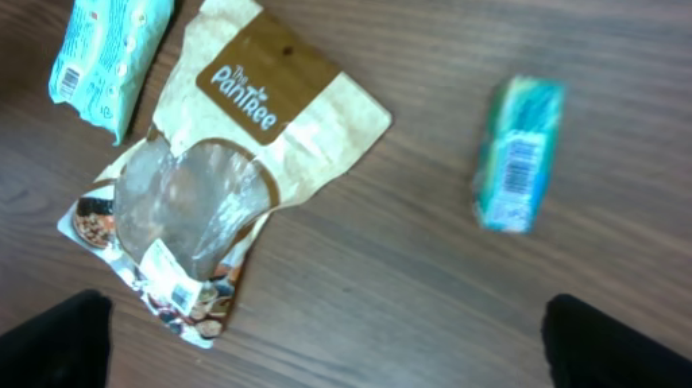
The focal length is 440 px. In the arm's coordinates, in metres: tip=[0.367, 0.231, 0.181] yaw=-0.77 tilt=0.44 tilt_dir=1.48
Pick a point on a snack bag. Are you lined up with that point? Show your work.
Snack bag: pixel (269, 121)
Where the gripper would land: (426, 184)
Error right in the image ≈ -0.091 m
Error up in the image ≈ 0.038 m
Image right, in the arm's axes = (cos(yaw), sin(yaw)) = (cos(-0.77), sin(-0.77)) = (0.718, -0.696)
Image up, in the arm's axes = (-sin(yaw), cos(yaw)) = (0.696, 0.718)
Move = error right × image right + error up × image up = -0.091 × (0.718, -0.696) + 0.038 × (0.696, 0.718) = (-0.039, 0.091) m
New position = tip + move = (0.367, 0.231) + (-0.039, 0.091) = (0.328, 0.322) m
Distance to move = √((-0.039)² + 0.091²) = 0.099 m
Lined up (within 0.02 m)? 0.099 ≥ 0.02, so no
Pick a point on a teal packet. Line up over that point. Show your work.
Teal packet: pixel (124, 3)
Where the gripper would land: (426, 184)
Error right in the image ≈ -0.203 m
Error up in the image ≈ 0.118 m
Image right, in the arm's axes = (cos(yaw), sin(yaw)) = (cos(-0.77), sin(-0.77)) = (0.718, -0.696)
Image up, in the arm's axes = (-sin(yaw), cos(yaw)) = (0.696, 0.718)
Move = error right × image right + error up × image up = -0.203 × (0.718, -0.696) + 0.118 × (0.696, 0.718) = (-0.064, 0.226) m
New position = tip + move = (0.367, 0.231) + (-0.064, 0.226) = (0.303, 0.457) m
Distance to move = √((-0.064)² + 0.226²) = 0.235 m
Already lined up (within 0.02 m)? 0.235 ≥ 0.02, so no
